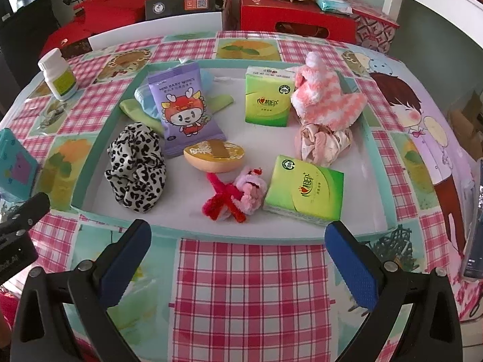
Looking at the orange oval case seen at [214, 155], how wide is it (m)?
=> The width across the orange oval case seen at [214, 155] works out to 0.051 m.
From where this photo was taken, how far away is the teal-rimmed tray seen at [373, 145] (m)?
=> The teal-rimmed tray seen at [373, 145] has a depth from the camera of 0.181 m.
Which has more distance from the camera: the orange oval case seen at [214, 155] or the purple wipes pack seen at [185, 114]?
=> Of the purple wipes pack seen at [185, 114] and the orange oval case seen at [214, 155], the one farther from the camera is the purple wipes pack.
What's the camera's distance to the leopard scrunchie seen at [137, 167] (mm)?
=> From the viewpoint of this photo, the leopard scrunchie seen at [137, 167] is 168 mm away.
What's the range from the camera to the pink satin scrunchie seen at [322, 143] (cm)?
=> In this image, the depth of the pink satin scrunchie seen at [322, 143] is roughly 18.3 cm.
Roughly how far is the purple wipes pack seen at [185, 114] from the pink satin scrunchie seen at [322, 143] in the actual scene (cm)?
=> In the real scene, the purple wipes pack seen at [185, 114] and the pink satin scrunchie seen at [322, 143] are separated by 13.6 cm, point to point.
